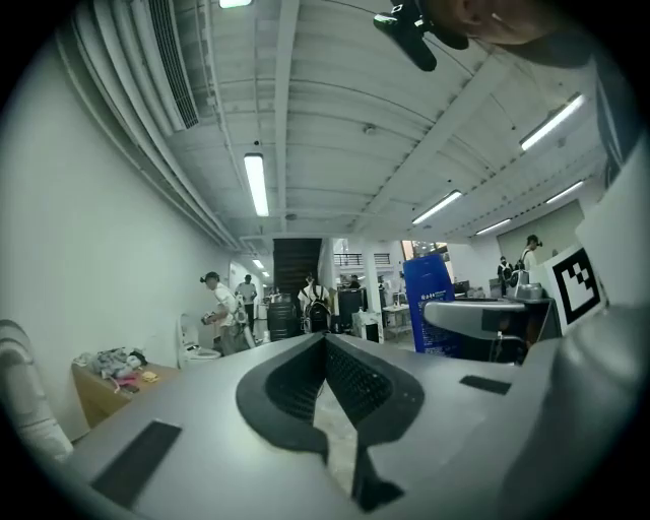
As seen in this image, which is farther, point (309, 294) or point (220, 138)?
point (309, 294)

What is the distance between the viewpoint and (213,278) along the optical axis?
1959 mm

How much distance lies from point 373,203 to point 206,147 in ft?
9.29

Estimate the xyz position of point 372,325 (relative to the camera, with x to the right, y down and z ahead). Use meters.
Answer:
(1.027, 1.379, 2.996)

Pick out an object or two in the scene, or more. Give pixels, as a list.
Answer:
- bottle [428,304]

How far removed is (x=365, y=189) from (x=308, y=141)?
1.36 metres

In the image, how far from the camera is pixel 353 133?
1.50 metres

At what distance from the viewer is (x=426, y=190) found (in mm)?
2532

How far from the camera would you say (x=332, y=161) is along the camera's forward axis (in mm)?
1922

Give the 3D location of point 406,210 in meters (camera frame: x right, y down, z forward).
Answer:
(1.977, -1.162, 3.290)

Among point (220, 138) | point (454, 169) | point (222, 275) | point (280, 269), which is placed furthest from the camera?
point (280, 269)

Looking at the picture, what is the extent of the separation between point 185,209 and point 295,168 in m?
1.84

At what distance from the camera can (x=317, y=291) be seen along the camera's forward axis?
7.596 ft

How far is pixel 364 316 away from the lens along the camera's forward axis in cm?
303.5

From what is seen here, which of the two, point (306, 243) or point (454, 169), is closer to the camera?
point (454, 169)

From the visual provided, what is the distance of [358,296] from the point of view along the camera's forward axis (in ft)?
12.45

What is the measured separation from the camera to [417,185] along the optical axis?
2408 millimetres

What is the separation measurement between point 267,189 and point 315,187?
2.582 feet
